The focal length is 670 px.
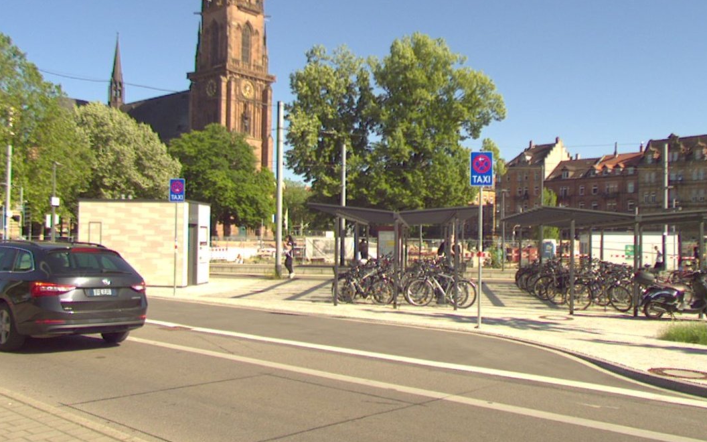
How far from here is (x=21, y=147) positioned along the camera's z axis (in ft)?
209

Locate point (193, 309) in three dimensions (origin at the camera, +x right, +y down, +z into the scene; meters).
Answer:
(-3.79, 2.04, 15.85)

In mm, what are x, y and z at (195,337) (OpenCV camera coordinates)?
(-2650, 1912, 11221)

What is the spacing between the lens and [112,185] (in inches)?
3044

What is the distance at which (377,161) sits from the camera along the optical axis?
6588 centimetres

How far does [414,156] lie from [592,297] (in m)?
46.8

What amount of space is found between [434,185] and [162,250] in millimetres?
38451

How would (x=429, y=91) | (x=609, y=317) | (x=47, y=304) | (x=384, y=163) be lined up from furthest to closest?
(x=384, y=163), (x=429, y=91), (x=609, y=317), (x=47, y=304)

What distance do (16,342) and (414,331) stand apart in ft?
20.9

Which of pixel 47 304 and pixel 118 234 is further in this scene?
pixel 118 234

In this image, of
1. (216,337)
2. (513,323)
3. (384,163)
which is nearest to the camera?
(216,337)

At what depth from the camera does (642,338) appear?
1220cm

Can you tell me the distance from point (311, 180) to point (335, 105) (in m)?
7.50

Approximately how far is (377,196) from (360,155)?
4.20 m

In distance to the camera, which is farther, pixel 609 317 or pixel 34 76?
pixel 34 76

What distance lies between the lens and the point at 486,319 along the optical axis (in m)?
14.9

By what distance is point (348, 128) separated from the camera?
62123mm

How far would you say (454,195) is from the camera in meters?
58.3

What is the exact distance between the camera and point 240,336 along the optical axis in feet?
37.0

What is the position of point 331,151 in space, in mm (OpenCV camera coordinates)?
(-1970, -6195, 60774)

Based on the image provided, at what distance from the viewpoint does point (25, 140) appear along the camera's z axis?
62.1 m

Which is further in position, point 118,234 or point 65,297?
point 118,234

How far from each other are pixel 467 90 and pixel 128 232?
46207 millimetres
